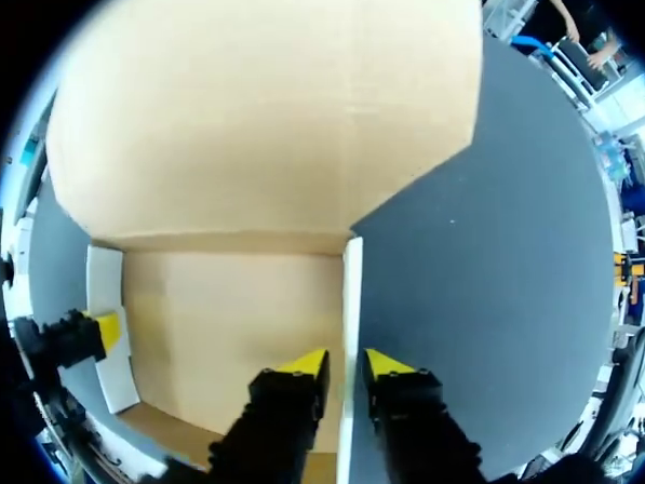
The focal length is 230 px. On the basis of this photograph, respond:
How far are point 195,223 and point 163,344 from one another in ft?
0.29

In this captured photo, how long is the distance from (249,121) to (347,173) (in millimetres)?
87

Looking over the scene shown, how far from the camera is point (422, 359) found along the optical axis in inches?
4.69

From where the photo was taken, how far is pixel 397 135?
0.14 meters

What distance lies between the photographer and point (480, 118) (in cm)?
14.7

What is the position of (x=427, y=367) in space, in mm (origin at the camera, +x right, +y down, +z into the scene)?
(67, 80, 118)

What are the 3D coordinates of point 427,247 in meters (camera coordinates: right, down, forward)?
(0.065, 0.003, 0.130)

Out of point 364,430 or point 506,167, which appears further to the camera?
point 506,167

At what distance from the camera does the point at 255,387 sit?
0.219ft

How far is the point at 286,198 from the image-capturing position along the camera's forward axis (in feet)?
0.44

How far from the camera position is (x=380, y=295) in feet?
0.42

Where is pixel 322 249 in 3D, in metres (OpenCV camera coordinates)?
(0.000, 0.004, 0.128)

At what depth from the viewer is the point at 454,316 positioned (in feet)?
0.40

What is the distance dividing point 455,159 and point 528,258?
102mm

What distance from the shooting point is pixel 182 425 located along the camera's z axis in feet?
0.34

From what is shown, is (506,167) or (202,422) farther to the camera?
(506,167)

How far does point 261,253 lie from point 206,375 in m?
0.08

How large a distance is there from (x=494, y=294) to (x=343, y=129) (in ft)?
0.52

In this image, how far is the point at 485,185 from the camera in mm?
136

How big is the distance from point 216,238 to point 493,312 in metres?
0.19
